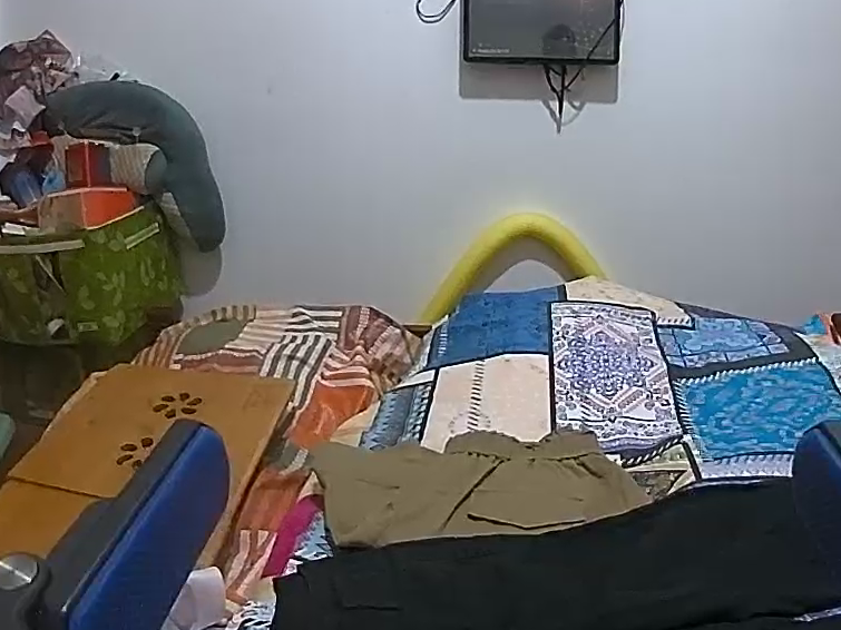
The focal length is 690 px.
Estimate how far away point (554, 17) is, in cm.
166.7
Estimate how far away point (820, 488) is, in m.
0.103
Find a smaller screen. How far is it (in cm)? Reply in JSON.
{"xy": [543, 7], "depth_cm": 166.0}
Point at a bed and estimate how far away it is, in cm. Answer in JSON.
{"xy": [743, 396], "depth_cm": 87.3}
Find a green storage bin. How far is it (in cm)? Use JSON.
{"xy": [86, 279], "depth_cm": 143.2}
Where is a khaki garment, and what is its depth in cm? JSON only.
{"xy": [476, 491], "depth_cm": 68.0}
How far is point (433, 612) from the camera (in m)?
0.472
